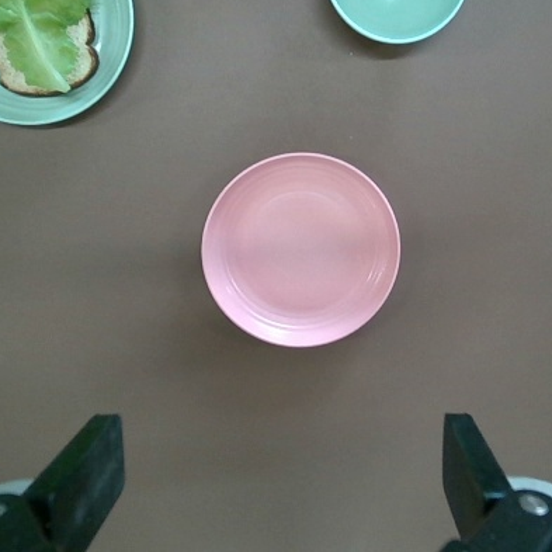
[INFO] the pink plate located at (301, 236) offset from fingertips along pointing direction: 15.9 inches
